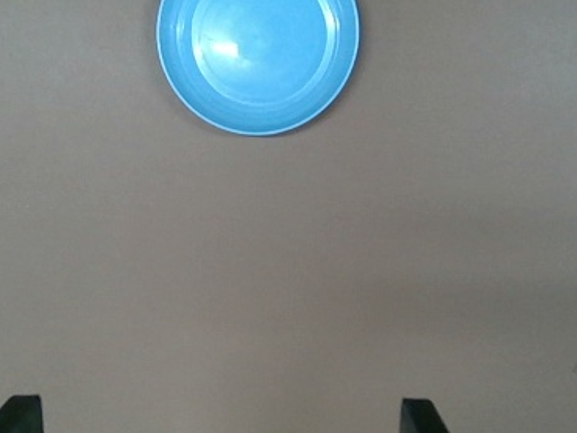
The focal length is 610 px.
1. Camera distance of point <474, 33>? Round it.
61 centimeters
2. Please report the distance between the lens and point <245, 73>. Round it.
61 centimeters
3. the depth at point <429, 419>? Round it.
14 centimeters
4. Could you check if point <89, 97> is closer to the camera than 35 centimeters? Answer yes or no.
no
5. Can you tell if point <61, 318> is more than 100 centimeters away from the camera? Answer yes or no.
no
